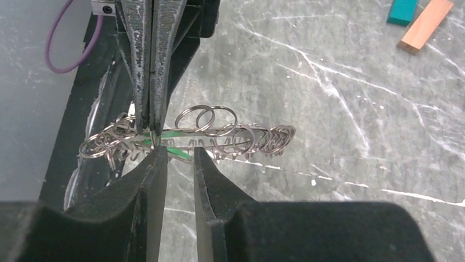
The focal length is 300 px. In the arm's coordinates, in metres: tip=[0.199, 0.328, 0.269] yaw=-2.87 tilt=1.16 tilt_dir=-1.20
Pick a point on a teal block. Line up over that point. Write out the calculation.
Teal block: at (401, 14)
Where the gripper would land: (230, 183)
Error right in the image: about 0.230 m
Error up in the image: about 0.209 m
Image right, in the arm's axes = (cos(yaw), sin(yaw)) = (cos(-2.87), sin(-2.87)) = (-0.963, -0.268)
Image up, in the arm's axes = (-sin(yaw), cos(yaw)) = (0.268, -0.963)
Move = error right * image right + error up * image up = 0.230 * (-0.963, -0.268) + 0.209 * (0.268, -0.963) = (-0.165, -0.263) m
Goal = tip + move = (0.199, 0.328) + (-0.165, -0.263) = (0.034, 0.065) m
Length of the move = sqrt((-0.165)^2 + (-0.263)^2) = 0.310 m
Lined up to begin with (within 0.02 m)? 0.310 >= 0.02, so no
